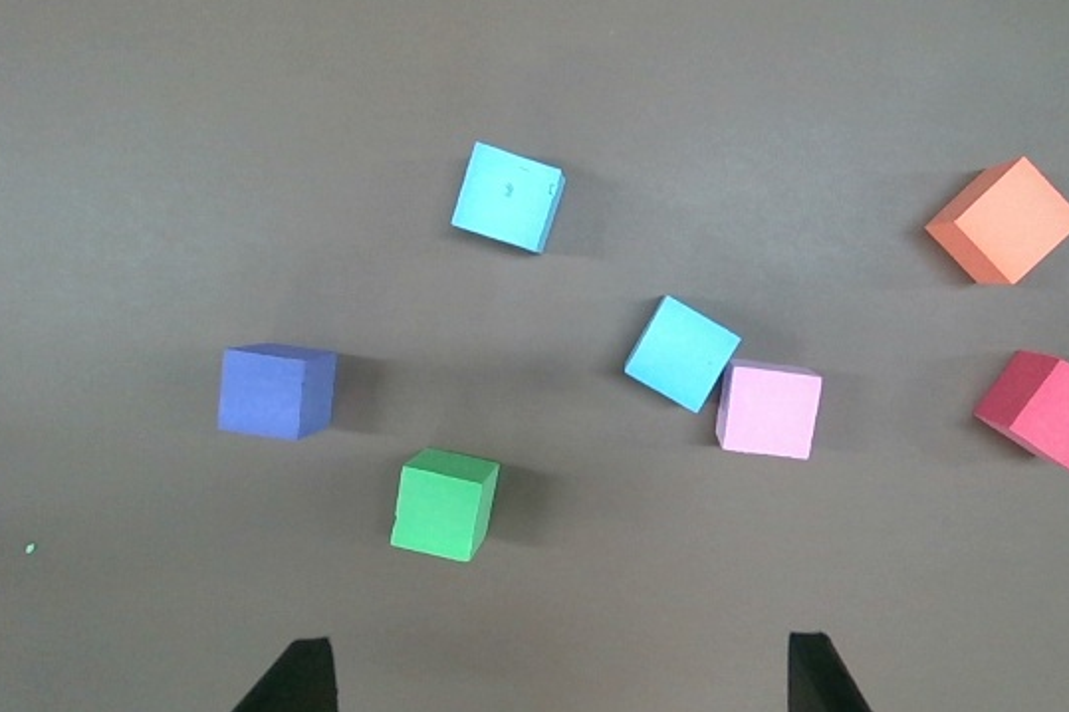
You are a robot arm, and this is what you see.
If every pixel's x is replaced by image width minus x, does the green block near (447, 486) then sit to the right or left of the pink foam cube near (1048, 405)? Right
Would the left-right distance between the green block near (447, 486) and the pink foam cube near (1048, 405) start shrinking if the green block near (447, 486) rolled toward the right of the picture? Yes
Which side of the purple block near (276, 385), right or left from the camera's view, can a gripper come in from sideways with no risk of bumping the blue block near (681, 356)? Left
If you sort the blue block near (681, 356) and the purple block near (276, 385) by x ascending, which is at index 0, the purple block near (276, 385) or the blue block near (681, 356)? The purple block
